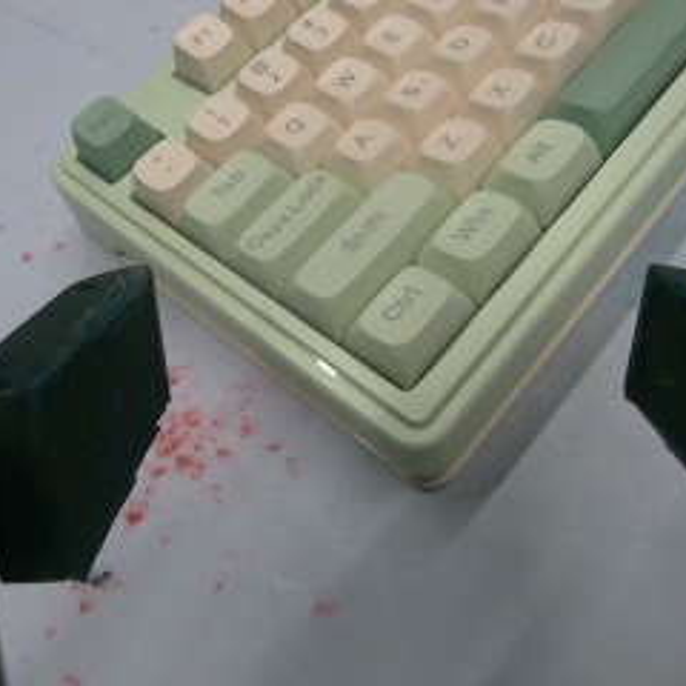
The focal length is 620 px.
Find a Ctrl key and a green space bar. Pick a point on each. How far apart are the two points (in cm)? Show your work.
Ctrl key: at (404, 330), depth ≈ 12.0 cm
Green space bar: at (607, 95), depth ≈ 13.7 cm
Offset across the image ≈ 7.0 cm
Depth offset = 13.7 - 12.0 = 1.7 cm
Distance = √(offset across the image² + depth offset²) = √(7.0² + 1.7²) = 7.2 cm
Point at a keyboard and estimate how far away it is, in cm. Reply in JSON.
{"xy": [384, 172], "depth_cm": 14.5}
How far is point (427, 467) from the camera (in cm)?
12.3
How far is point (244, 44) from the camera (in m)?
0.18
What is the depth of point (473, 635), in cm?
11.6
